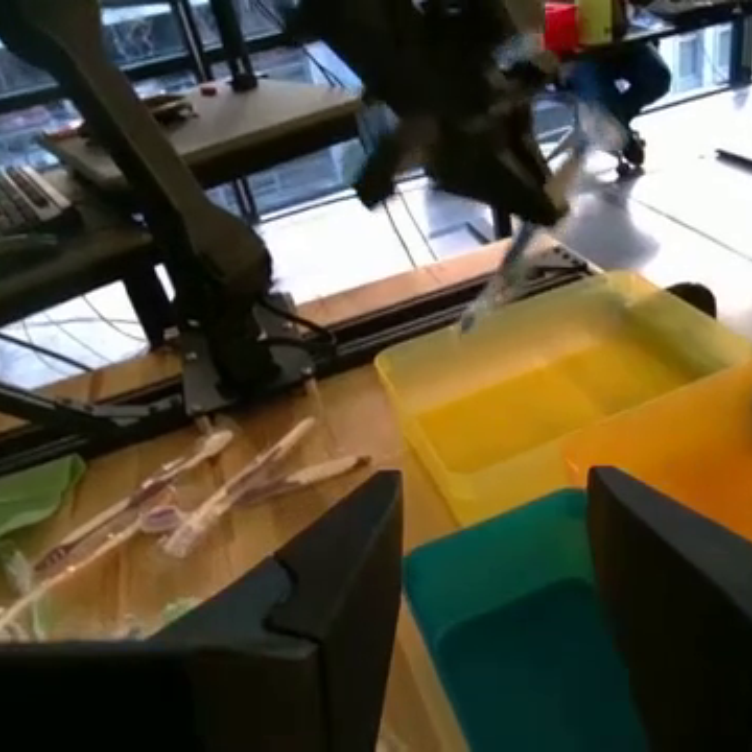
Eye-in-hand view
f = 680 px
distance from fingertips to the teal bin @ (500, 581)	33 centimetres
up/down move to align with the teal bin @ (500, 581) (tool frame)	21 centimetres down
